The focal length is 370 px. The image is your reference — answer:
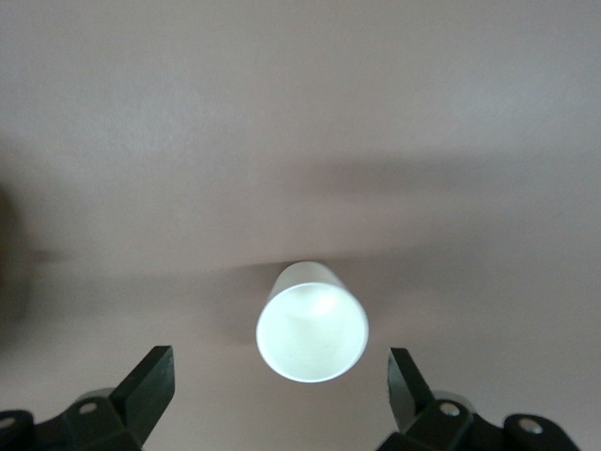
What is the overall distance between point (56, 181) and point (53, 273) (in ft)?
0.270

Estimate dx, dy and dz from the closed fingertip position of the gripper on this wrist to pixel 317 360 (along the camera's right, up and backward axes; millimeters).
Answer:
(21, -35, -107)

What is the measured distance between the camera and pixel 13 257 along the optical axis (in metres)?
0.314

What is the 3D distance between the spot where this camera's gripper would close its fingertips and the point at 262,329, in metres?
0.095

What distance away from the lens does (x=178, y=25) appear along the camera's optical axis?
282 mm

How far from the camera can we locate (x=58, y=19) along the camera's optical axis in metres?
0.277

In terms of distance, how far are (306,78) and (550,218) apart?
0.255 m

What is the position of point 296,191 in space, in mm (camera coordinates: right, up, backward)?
(-6, 33, -315)

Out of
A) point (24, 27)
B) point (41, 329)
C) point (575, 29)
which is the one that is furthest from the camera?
point (41, 329)

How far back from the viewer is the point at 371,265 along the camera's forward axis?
0.333m

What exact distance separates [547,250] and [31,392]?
1.661 ft

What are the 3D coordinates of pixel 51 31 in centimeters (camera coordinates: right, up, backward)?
(-19.4, 15.2, -27.8)

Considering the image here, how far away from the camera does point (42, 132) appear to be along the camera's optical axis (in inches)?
11.55

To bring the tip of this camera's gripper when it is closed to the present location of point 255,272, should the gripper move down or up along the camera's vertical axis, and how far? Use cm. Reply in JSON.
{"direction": "up", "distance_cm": 2.3}

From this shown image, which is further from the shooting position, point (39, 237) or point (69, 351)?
point (69, 351)

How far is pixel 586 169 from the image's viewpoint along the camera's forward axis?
32.5 centimetres

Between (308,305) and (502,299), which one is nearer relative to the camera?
(308,305)

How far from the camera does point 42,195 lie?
304 millimetres

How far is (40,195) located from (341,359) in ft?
0.921

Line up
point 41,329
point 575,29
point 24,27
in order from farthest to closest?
point 41,329
point 575,29
point 24,27

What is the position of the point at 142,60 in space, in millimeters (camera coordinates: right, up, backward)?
(-128, 134, -286)

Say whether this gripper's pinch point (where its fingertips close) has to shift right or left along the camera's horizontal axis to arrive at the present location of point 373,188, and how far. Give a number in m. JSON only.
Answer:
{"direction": "right", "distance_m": 0.071}

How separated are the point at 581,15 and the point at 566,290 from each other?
0.793 ft

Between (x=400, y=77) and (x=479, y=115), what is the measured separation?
7.6 centimetres

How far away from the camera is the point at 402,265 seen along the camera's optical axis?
13.17 inches

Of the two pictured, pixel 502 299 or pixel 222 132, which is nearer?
pixel 222 132

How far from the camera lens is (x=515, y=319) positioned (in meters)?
0.353
